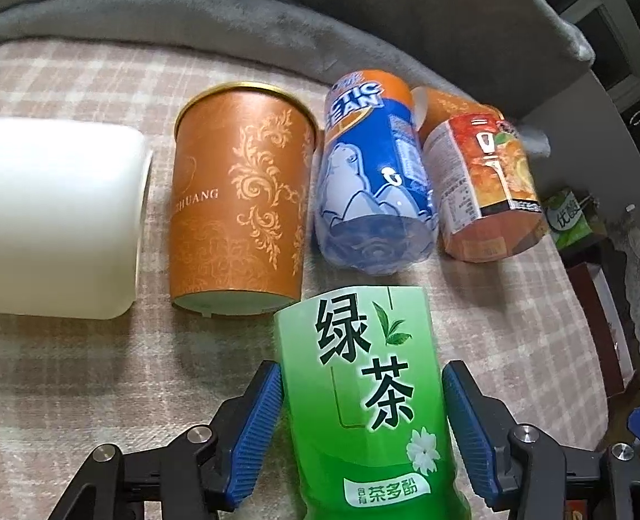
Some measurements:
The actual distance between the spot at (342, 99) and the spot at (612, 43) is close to 68 inches.
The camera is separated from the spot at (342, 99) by 8 inches.
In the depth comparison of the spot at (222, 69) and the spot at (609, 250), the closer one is the spot at (222, 69).
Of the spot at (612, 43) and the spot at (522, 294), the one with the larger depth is the spot at (612, 43).
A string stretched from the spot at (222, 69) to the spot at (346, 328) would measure 9 inches.
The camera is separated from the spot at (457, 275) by 10 inches.
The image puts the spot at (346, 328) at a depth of 4 inches.
